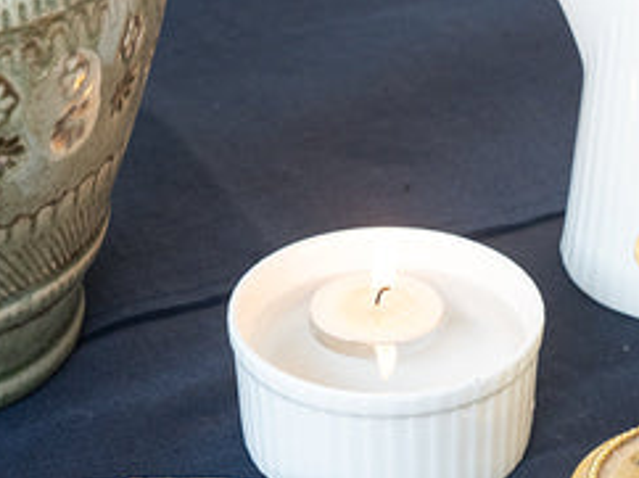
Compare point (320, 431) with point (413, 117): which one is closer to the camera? point (320, 431)
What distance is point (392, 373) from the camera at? 87.9cm
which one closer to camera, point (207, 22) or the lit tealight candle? the lit tealight candle
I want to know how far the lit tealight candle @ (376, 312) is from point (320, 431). 4.6cm
